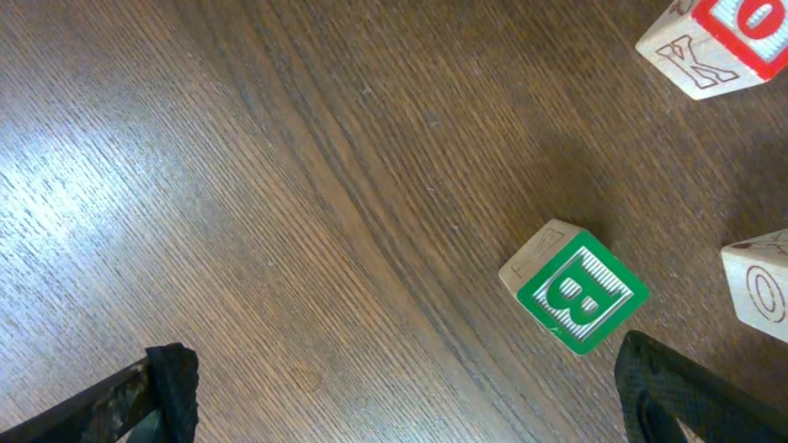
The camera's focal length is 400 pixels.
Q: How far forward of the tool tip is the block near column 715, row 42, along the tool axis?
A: About 56 millimeters.
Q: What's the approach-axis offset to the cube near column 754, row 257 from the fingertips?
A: About 44 millimeters.
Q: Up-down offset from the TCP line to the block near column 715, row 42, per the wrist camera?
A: Up 69 millimeters.
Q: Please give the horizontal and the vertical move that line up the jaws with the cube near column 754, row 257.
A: Right 122 millimeters / up 3 millimeters.
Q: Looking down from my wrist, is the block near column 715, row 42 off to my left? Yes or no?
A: No.
